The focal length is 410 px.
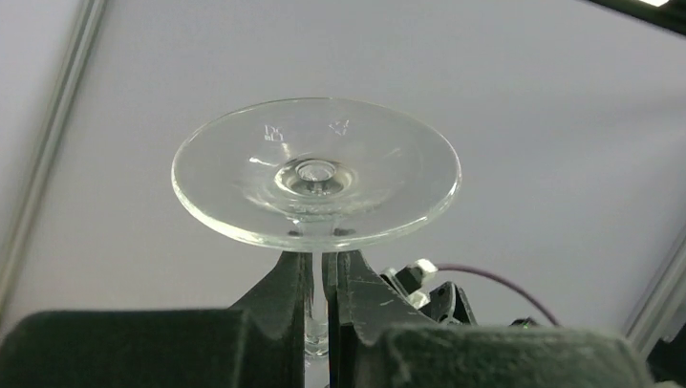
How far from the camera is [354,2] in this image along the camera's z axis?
2.120 feet

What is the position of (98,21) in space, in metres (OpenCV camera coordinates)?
(-0.430, -0.303, 0.696)

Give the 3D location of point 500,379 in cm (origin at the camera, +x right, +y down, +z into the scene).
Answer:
(1.2, 1.5, 3.3)

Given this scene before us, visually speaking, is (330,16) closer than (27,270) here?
Yes

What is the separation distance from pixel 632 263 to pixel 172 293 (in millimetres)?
766

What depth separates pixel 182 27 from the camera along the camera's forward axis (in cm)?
68.4

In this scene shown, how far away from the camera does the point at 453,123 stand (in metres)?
0.653

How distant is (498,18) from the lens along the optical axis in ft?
2.052

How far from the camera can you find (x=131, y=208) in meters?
0.739

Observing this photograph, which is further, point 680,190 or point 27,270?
point 27,270

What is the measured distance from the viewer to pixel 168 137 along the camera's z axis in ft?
2.343

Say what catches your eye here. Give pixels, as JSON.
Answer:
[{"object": "stem", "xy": [318, 307]}]

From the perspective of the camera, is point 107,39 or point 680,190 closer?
point 680,190

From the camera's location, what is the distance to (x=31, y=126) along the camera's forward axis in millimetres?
699

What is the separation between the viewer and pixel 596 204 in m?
0.642

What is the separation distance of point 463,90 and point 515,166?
0.143 meters

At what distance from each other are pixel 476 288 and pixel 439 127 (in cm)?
26.4

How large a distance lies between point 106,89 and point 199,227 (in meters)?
0.300
